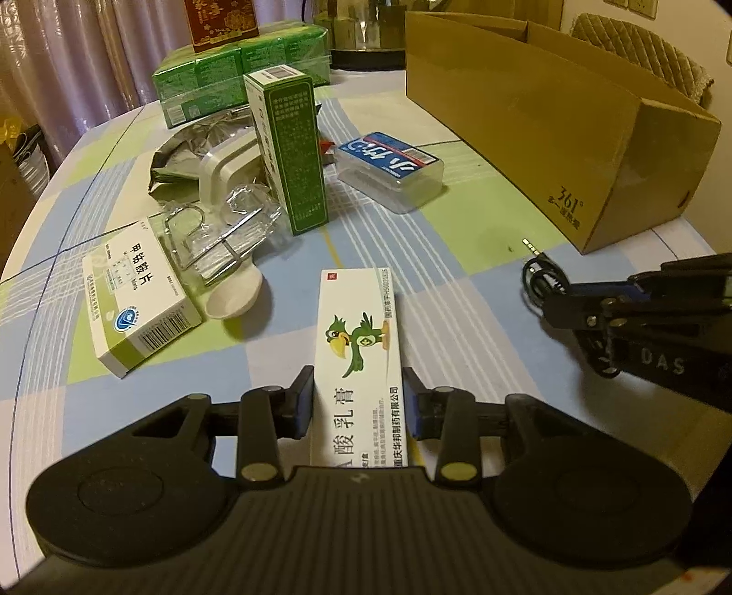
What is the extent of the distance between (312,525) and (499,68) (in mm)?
313

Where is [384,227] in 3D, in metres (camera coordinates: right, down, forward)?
(0.018, -0.047, 0.247)

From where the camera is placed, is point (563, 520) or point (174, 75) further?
point (174, 75)

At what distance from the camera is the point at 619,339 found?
0.105 meters

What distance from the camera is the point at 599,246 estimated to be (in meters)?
0.219

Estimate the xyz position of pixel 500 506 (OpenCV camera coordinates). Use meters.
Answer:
(0.025, 0.038, 0.048)

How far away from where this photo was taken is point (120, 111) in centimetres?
103.3

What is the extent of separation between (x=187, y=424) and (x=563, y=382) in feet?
0.594

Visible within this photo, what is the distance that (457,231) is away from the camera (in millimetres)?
241

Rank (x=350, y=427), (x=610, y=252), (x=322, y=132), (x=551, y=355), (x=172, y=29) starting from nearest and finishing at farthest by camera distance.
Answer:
(x=350, y=427) → (x=551, y=355) → (x=610, y=252) → (x=322, y=132) → (x=172, y=29)

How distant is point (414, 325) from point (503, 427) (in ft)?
0.348

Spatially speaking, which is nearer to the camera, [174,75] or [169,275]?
[169,275]

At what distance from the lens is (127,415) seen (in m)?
0.158

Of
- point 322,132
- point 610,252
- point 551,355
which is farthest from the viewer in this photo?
point 322,132

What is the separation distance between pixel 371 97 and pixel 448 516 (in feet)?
1.582

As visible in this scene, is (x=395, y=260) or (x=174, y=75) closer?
(x=395, y=260)

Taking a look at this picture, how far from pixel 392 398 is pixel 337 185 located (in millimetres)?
207

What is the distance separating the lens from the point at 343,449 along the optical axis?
0.398 ft

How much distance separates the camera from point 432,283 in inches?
8.32

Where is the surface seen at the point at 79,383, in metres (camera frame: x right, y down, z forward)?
(-0.192, 0.064, 0.170)

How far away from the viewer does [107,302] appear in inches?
7.18

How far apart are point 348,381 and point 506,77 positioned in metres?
0.261

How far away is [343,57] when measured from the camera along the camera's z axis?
491 mm
